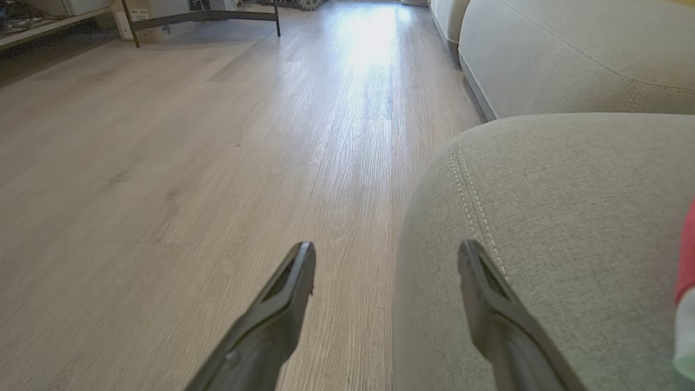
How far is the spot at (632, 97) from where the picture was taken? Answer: Maybe 42.7 centimeters.
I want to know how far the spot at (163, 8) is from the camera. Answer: 186.5 centimeters, roughly.
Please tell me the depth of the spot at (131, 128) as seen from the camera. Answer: Looks like 110.7 centimeters.
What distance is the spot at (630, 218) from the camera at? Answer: The depth is 17.9 centimeters.
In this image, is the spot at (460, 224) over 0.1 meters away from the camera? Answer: yep
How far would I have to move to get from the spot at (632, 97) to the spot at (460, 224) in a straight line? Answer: Best guess: 38.2 centimeters.
